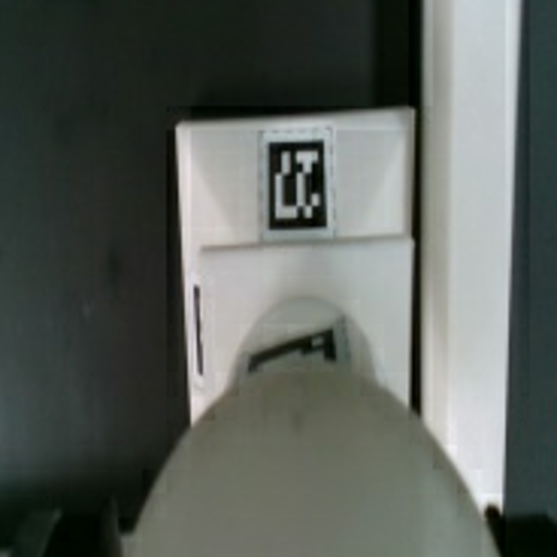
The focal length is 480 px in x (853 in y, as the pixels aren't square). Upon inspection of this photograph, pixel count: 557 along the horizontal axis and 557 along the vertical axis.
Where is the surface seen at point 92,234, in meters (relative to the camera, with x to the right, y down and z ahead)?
(-0.072, -0.010, 0.184)

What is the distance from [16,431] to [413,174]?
0.166 meters

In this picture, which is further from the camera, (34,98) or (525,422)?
(525,422)

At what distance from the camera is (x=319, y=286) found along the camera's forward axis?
0.412 feet

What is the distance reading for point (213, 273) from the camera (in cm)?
12.5

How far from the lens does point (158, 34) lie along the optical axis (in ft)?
0.573

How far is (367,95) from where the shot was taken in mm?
179

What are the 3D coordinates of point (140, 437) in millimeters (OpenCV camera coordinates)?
(-57, 37, 195)

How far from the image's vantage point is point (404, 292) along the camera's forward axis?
0.126 metres

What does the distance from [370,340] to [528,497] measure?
0.383 feet

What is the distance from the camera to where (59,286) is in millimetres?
186

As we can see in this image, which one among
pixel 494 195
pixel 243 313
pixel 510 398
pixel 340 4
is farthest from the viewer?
pixel 510 398

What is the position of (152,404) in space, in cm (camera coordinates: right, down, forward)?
(-5.1, 2.9, 19.3)

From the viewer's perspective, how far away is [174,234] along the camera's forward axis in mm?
184

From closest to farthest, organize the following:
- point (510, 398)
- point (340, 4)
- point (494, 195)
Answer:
1. point (494, 195)
2. point (340, 4)
3. point (510, 398)

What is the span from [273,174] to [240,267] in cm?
4.8

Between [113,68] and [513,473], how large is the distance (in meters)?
0.183

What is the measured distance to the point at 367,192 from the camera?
167 millimetres

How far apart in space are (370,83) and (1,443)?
16.8cm

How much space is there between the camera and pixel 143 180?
181 millimetres

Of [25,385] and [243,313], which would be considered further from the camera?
[25,385]

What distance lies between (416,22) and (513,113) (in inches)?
1.60

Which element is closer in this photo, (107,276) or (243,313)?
(243,313)
